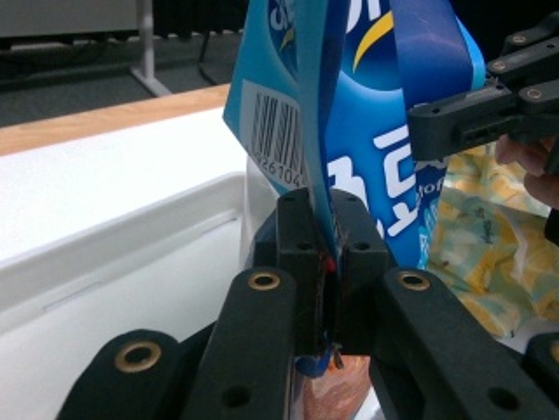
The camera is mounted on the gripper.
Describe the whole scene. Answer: Black gripper jaws hold a blue package with white lettering and a barcode, while another black gripper reaches in from the right near a person's fingers. A white tray sits on a white table with a wood-coloured edge, and a yellow patterned wrapping lies to the right. Behind the table there is a dark floor and a pale table leg.
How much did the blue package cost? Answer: Can't tell from the photo.
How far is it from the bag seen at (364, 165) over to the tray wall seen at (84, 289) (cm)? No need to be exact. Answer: 21
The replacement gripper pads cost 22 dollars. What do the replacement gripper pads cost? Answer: The replacement gripper pads cost 22 dollars.
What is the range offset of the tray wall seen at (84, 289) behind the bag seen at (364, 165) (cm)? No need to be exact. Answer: 13
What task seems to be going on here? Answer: Handling a blue package with grippers.
